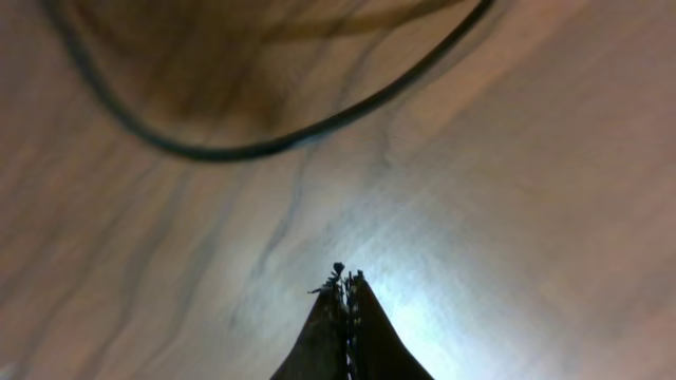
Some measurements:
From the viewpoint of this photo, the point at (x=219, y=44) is 11 cm away.
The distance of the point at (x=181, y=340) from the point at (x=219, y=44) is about 12 cm.
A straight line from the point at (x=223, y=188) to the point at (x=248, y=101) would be 3 cm long.
